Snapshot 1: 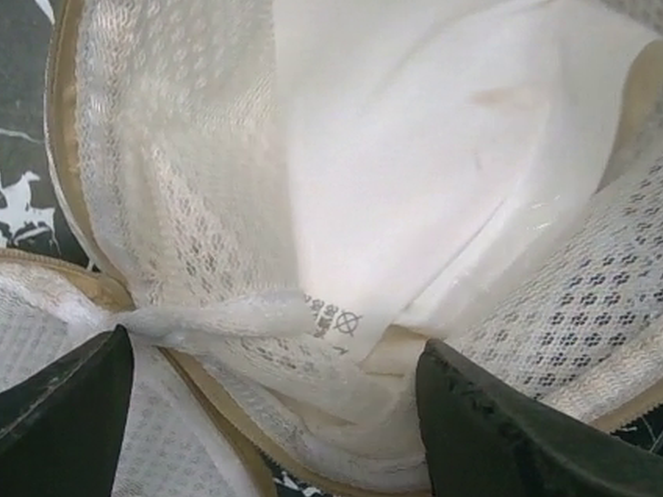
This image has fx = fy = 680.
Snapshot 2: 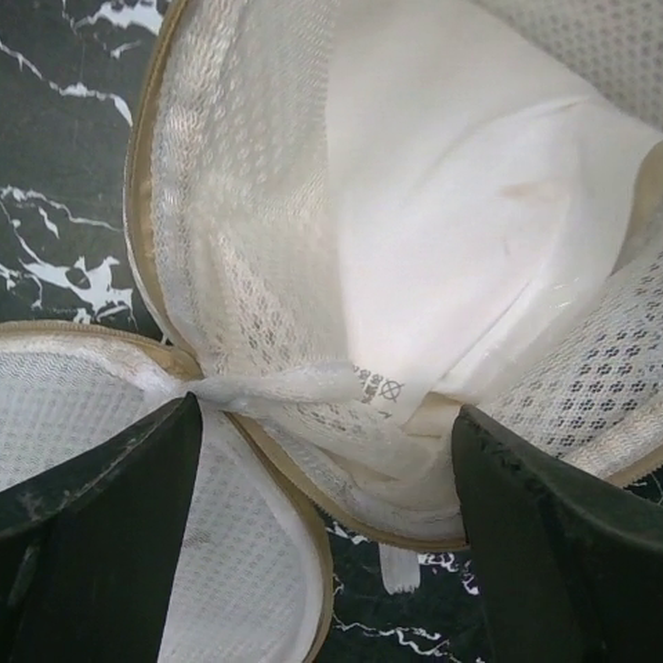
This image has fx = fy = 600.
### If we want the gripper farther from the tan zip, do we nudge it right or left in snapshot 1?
left

